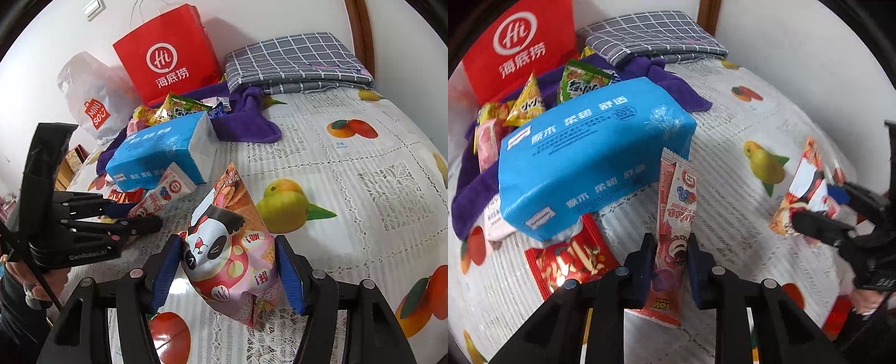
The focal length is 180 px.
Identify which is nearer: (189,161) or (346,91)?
(189,161)

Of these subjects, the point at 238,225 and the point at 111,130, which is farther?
the point at 111,130

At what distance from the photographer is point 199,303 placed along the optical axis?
0.121 meters

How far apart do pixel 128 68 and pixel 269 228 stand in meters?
0.505

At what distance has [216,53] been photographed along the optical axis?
0.443 m

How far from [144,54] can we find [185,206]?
0.410m

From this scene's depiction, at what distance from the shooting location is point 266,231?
0.328 feet

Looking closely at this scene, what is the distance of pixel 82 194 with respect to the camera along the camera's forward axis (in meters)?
0.176

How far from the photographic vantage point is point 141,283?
63mm

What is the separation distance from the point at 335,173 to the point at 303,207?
0.188 ft

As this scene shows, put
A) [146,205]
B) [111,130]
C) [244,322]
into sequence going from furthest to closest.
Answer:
[111,130] > [146,205] > [244,322]

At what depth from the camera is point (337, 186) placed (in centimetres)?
15.4

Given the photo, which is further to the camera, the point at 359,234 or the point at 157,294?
the point at 359,234

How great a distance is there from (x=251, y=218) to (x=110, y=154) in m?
0.348

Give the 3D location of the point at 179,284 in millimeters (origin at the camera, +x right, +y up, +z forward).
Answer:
(-39, -88, 136)

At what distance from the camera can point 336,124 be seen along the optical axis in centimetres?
21.8

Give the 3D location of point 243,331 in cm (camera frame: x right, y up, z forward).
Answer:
(1.3, -10.7, 9.7)

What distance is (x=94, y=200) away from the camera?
170mm

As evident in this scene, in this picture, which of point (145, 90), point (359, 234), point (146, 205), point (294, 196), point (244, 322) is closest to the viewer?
point (244, 322)

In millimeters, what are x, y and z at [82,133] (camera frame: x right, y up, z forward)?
(-687, 247, 661)

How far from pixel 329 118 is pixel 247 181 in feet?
0.559

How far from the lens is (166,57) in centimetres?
35.3

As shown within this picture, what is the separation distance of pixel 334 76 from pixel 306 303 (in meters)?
0.393
